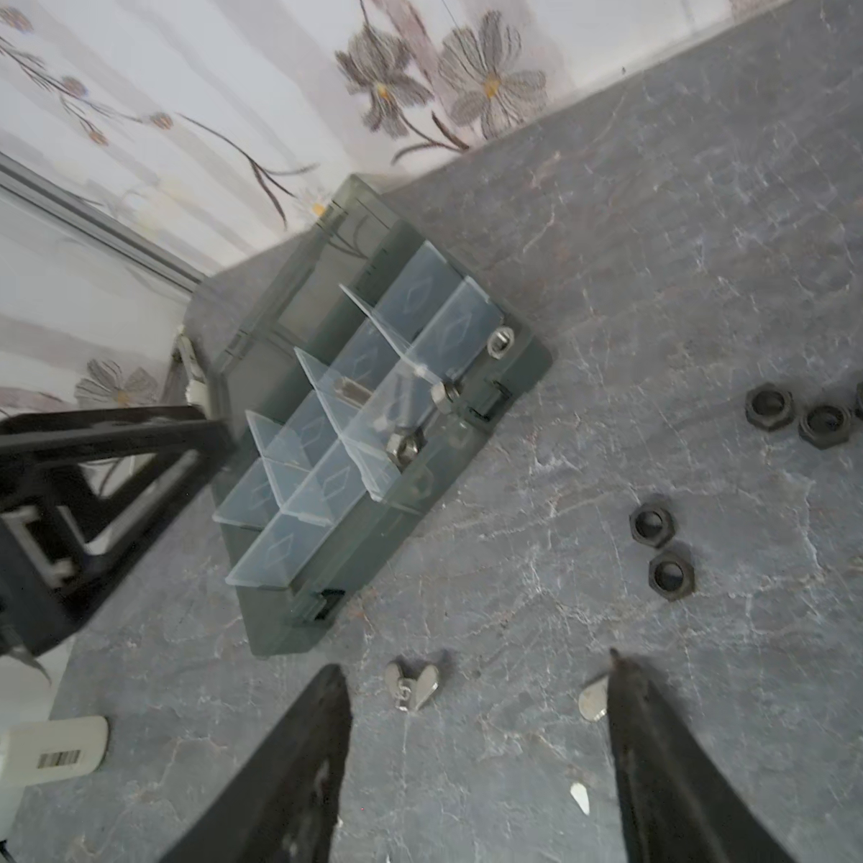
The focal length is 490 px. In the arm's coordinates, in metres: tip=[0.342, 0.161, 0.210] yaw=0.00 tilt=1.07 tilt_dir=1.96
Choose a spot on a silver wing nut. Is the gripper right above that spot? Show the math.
Silver wing nut: pixel (415, 685)
Going straight down, the gripper lands at: (702, 685)
Offset right in the image ≈ -0.168 m
Offset up in the image ≈ 0.001 m
Image right, in the arm's axes = (cos(yaw), sin(yaw)) = (cos(0.00), sin(0.00)) = (1.000, 0.000)
Image up, in the arm's axes = (-sin(yaw), cos(yaw)) = (0.000, 1.000)
Move = offset right * image right + offset up * image up = -0.168 * (1.000, 0.000) + 0.001 * (0.000, 1.000) = (-0.168, 0.001) m
New position = tip + move = (0.342, 0.161) + (-0.168, 0.001) = (0.174, 0.162) m
Distance to move = sqrt((-0.168)^2 + 0.001^2) = 0.168 m
Lined up (within 0.02 m)? 0.168 >= 0.02, so no
